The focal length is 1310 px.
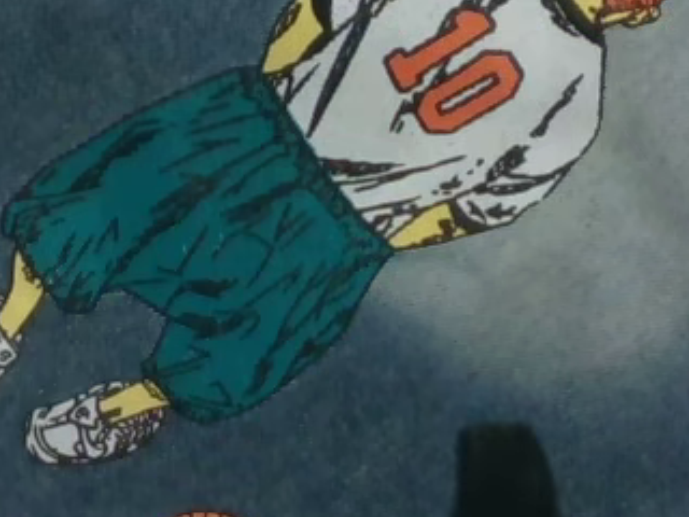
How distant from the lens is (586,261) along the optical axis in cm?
25.4

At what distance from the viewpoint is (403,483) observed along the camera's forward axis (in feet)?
0.841

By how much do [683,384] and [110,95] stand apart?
123 mm

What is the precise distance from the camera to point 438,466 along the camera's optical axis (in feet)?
0.842

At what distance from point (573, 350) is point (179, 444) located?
78 millimetres

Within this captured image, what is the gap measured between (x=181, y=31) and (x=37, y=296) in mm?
56

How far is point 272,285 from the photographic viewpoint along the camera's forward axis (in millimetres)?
249

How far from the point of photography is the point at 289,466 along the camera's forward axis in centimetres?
25.5

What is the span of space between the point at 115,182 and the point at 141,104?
1.5 centimetres

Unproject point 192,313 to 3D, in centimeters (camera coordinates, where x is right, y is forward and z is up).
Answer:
(-2.9, 24.9, -1.0)

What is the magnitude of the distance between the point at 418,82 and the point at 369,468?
0.245ft

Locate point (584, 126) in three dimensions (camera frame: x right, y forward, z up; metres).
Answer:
(0.045, 0.249, 0.025)

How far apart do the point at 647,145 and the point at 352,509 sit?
3.55 inches

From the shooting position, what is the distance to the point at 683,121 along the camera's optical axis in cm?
25.2

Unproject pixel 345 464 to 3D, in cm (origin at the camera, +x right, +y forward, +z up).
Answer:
(0.0, 25.5, -4.0)

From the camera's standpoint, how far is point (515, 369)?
0.256 metres

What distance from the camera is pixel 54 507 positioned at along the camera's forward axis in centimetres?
25.2

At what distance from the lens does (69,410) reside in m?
0.249
